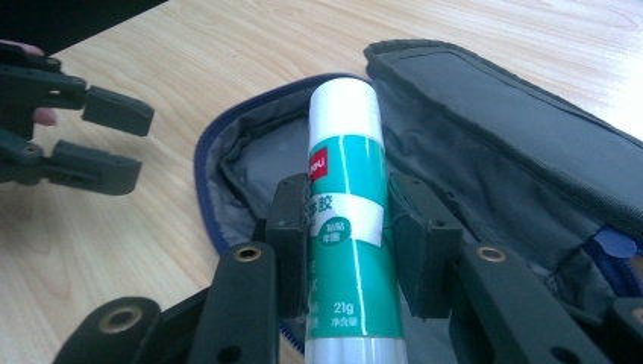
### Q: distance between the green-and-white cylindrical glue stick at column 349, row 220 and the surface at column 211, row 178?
approx 0.124 m

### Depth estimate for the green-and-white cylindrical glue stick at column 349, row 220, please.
About 0.085 m.

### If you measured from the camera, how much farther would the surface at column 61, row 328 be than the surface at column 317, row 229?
0.088 m behind.

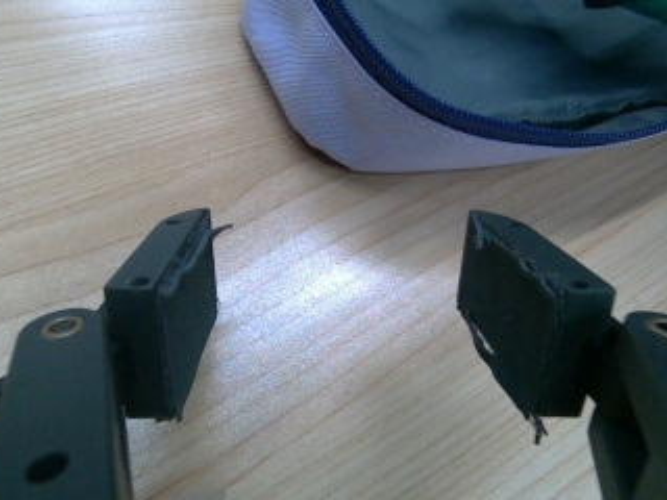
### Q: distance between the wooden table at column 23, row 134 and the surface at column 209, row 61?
approx 0.067 m

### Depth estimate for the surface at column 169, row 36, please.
About 0.166 m.

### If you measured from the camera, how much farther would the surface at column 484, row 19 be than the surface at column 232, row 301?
0.080 m behind.

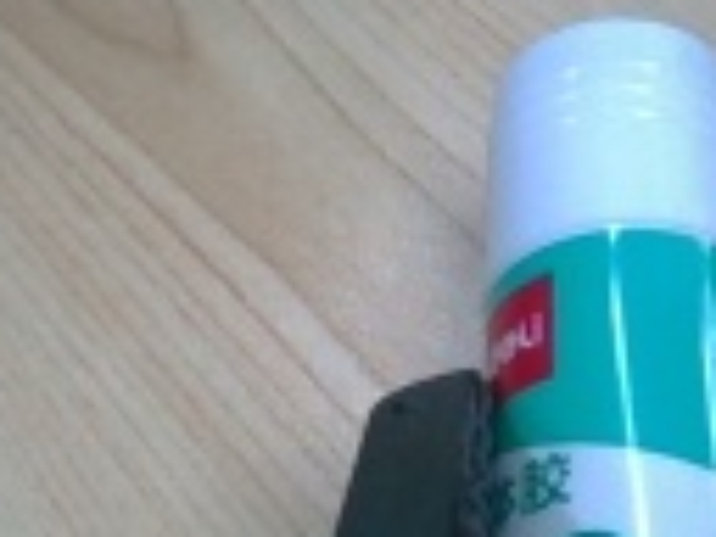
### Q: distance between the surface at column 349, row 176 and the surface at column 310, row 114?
approx 0.011 m

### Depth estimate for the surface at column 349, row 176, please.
About 0.143 m.

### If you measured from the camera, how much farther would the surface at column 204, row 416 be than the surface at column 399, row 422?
0.036 m behind.

